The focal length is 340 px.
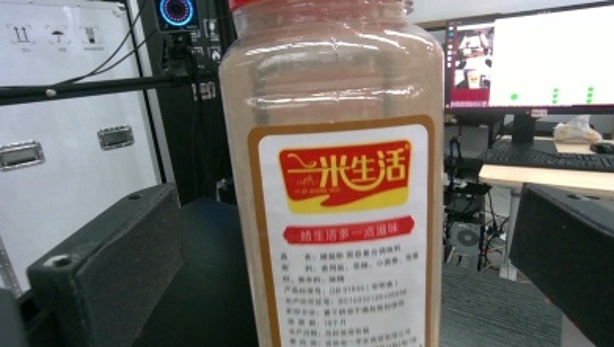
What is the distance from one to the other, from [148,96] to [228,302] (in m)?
1.80

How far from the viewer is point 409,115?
101mm

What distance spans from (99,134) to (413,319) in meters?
1.92

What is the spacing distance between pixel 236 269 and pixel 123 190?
1.74 m

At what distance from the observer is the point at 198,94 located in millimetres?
1932

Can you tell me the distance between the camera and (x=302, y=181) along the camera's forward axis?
10.3cm

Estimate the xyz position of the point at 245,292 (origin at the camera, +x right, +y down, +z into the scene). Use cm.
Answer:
(-5.0, 9.8, 28.0)

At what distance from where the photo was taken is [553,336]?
0.20 m

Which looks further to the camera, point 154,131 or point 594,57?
point 154,131

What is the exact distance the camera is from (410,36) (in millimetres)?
100

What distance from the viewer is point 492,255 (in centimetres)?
171.6

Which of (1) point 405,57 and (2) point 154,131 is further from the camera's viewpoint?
(2) point 154,131

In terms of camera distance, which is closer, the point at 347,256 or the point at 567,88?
the point at 347,256

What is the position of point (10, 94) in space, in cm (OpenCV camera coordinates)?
(-75.2, -19.9, 87.4)

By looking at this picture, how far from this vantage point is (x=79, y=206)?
1.67 metres

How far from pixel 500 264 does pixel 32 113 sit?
7.424 feet

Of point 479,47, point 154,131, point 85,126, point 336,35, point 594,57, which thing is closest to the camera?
point 336,35

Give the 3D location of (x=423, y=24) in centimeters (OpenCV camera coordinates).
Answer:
(94.4, -121.2, 274.0)

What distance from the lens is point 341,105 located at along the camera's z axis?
99mm

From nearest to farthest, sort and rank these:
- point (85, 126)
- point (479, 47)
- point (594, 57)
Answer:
point (594, 57), point (479, 47), point (85, 126)

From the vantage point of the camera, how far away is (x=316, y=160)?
0.332 feet

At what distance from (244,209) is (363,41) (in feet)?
0.21

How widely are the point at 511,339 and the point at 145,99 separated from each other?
1.96 meters
